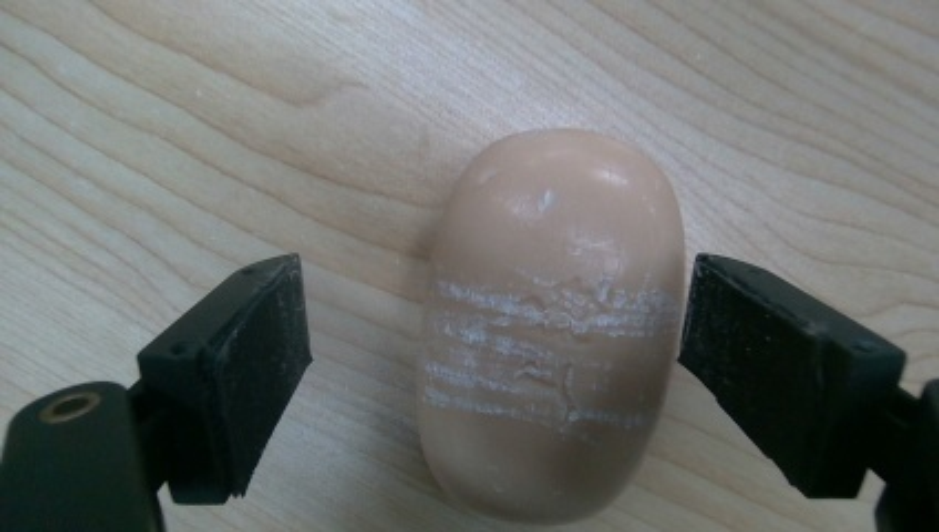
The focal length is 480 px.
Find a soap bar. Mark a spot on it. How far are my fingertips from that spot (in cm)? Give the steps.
Where the fingertips would meet: at (506, 293), depth ≈ 11.2 cm
Soap bar: at (554, 333), depth ≈ 10.0 cm
Forward = object depth - fingertip depth = 10.0 - 11.2 = -1.2 cm
Right of the fingertips ≈ 0.9 cm
Down from the fingertips ≈ 0.8 cm
Straight-line distance = √(forward² + right² + down²) = √((-1.2)² + 0.9² + 0.8²) = 1.7 cm
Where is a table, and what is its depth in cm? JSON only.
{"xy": [167, 134], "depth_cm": 12.2}
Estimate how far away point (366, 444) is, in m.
0.131
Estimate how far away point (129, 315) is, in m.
0.127
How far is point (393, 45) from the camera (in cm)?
11.9
